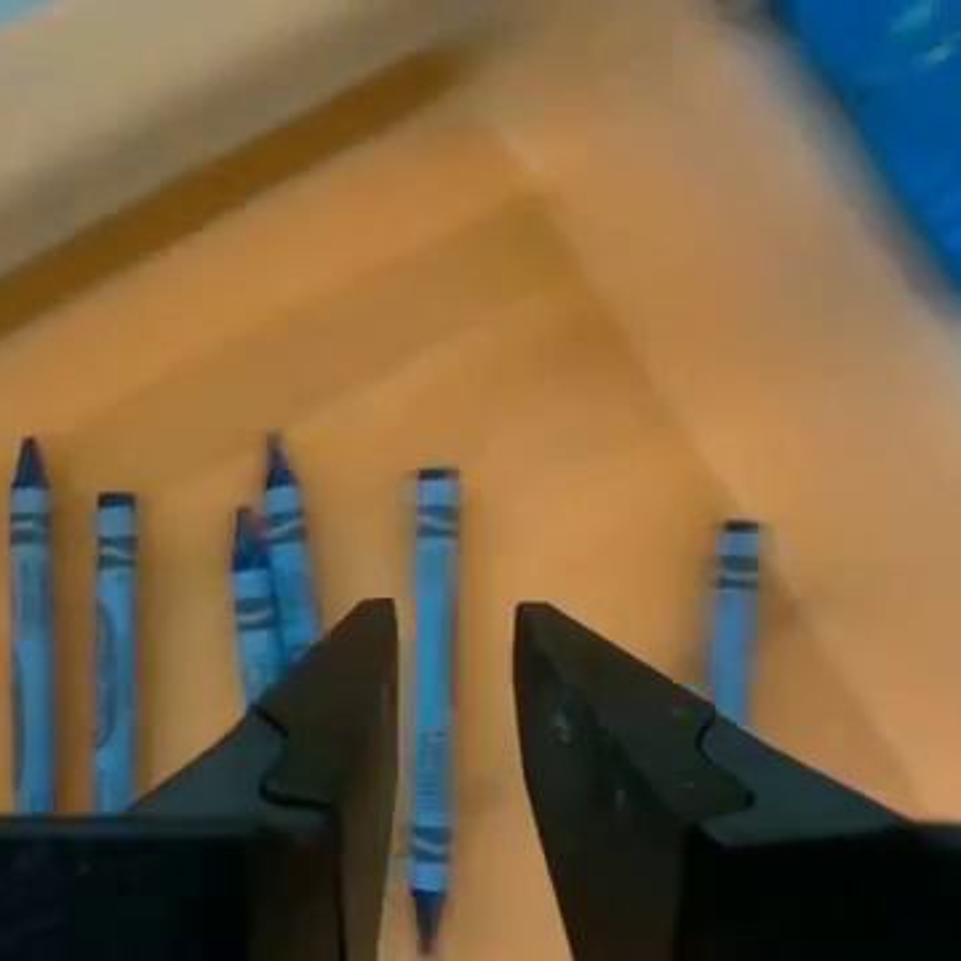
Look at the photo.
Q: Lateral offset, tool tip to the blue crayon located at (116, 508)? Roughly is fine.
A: That's 6 centimetres left.
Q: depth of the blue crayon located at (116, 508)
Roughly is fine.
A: Depth: 18 centimetres.
